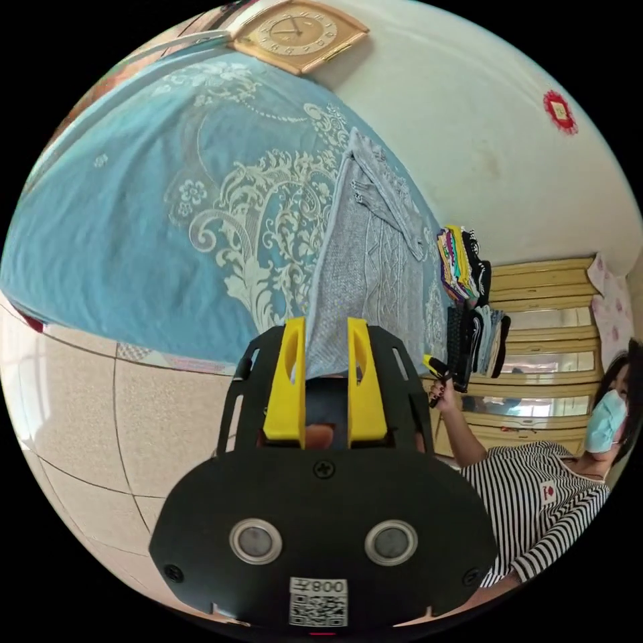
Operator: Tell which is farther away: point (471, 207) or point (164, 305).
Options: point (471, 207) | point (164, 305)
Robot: point (471, 207)
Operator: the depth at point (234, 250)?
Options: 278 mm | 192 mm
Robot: 192 mm
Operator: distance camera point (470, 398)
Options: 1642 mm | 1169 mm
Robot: 1169 mm
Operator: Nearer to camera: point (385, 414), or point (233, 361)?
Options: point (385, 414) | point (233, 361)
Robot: point (385, 414)
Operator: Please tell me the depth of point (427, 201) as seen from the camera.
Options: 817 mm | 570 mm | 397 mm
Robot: 817 mm
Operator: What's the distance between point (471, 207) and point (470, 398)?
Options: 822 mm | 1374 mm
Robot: 1374 mm
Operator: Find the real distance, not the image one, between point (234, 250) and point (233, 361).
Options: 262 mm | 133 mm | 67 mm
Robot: 133 mm
